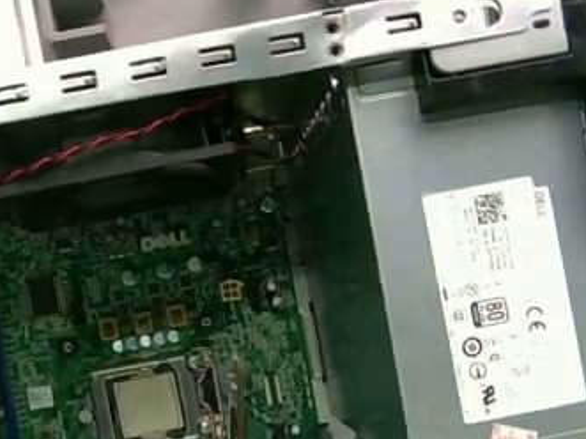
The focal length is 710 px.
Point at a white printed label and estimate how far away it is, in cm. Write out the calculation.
Position in the image: (496, 248)
Edge pixels: (483, 184), (526, 412)
Size in pixels = sqrt((526 - 483)^2 + (412 - 184)^2) = 232 px
Actual size: about 7.8 cm
Depth = focal length * actual size / size in pixels = 710 * 7.8 / 232 = 23.9 cm
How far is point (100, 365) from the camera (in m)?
0.375
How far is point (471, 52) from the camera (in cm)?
22.1
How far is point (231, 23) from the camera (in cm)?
38.3
